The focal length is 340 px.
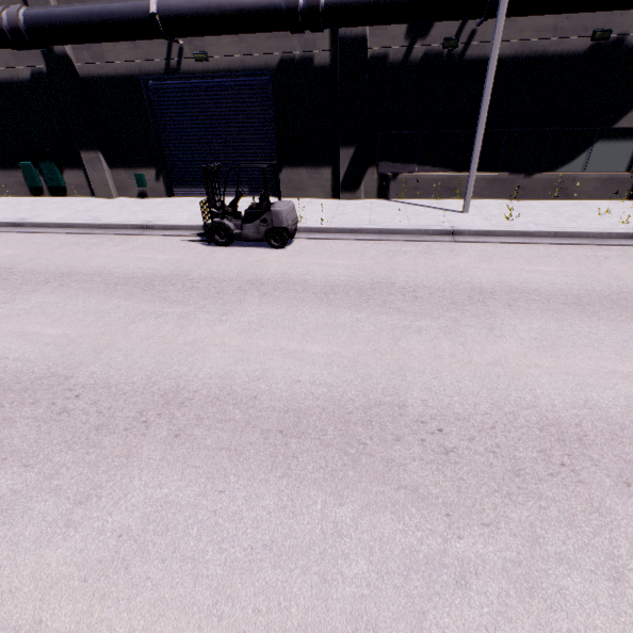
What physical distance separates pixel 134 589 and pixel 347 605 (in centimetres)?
178

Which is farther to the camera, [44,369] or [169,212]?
[169,212]

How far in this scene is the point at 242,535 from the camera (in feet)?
10.8

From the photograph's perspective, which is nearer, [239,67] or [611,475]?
[611,475]

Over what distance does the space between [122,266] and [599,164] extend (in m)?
16.2

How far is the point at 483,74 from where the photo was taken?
36.3 ft

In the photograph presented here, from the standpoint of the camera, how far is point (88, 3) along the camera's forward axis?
10.9m

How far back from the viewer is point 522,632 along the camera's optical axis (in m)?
2.60

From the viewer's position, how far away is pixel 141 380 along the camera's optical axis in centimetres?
520

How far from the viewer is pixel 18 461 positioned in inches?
161

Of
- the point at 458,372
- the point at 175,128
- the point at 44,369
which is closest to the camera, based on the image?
the point at 458,372

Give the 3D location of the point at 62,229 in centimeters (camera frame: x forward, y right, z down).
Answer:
(1204, -887, -305)

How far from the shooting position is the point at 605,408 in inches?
172

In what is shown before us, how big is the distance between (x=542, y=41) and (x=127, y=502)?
15.5m

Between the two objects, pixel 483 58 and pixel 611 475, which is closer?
pixel 611 475

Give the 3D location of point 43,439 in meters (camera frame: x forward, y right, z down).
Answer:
(4.34, -3.38, 1.52)

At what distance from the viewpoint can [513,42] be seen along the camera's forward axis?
1052 centimetres

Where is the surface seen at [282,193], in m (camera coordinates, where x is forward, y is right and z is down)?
(14.20, -1.39, -5.18)

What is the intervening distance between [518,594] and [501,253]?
811cm

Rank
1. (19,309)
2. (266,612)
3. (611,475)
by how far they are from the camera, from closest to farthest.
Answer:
(266,612)
(611,475)
(19,309)

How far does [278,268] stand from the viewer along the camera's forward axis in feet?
28.5

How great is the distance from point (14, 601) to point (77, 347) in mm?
3921

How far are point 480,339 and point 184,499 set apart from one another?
491 centimetres
